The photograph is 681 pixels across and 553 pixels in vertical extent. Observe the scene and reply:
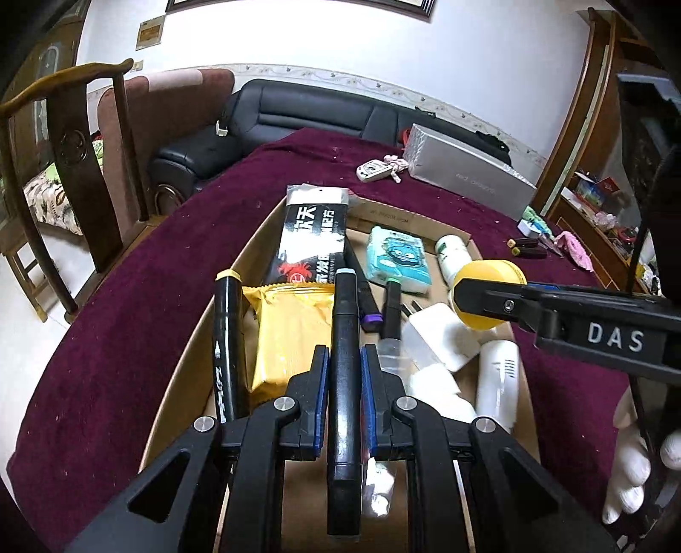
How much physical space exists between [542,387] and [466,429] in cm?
20.3

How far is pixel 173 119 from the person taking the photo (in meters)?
0.916

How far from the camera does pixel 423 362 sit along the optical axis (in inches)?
6.26

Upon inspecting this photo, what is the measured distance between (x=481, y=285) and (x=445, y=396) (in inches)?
2.44

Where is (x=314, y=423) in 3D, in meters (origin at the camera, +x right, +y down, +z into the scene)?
(-0.008, 0.044, 0.069)

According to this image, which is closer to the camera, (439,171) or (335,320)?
(335,320)

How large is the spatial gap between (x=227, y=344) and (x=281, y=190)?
247 millimetres

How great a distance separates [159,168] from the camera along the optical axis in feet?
3.032

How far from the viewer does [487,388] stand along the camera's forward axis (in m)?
0.138

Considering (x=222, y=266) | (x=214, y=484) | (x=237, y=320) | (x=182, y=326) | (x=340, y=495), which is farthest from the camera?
(x=222, y=266)

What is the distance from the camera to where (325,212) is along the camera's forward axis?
0.629 ft

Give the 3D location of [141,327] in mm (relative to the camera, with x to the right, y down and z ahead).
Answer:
(-131, 32, 133)

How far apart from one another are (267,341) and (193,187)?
1144 millimetres

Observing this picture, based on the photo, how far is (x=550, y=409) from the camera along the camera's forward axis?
16.2 centimetres

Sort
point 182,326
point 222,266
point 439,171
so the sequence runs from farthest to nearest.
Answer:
point 439,171, point 222,266, point 182,326

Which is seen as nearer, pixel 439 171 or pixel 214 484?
pixel 214 484

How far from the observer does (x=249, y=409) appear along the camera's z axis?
0.342ft

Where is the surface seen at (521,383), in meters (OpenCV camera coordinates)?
(0.126, 0.073, 0.138)

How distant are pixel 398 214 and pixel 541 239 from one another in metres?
0.448

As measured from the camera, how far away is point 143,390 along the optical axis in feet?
0.347

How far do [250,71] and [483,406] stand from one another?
1.942 m

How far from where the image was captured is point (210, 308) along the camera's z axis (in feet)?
0.410
